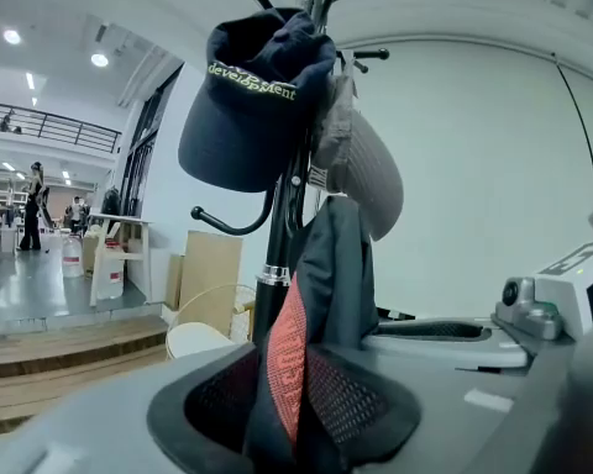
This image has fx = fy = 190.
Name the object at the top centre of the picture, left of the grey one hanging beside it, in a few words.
A baseball cap
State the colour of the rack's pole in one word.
Black
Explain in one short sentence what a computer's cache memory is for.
Cache memory keeps frequently used data close to the processor so it can be reached quickly.
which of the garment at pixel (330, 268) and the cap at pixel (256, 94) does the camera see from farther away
The cap
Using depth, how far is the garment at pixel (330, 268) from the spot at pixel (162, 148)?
2.69 meters
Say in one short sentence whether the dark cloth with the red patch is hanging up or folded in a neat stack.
The cloth is hanging up.
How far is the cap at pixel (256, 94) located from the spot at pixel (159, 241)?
2.03 meters
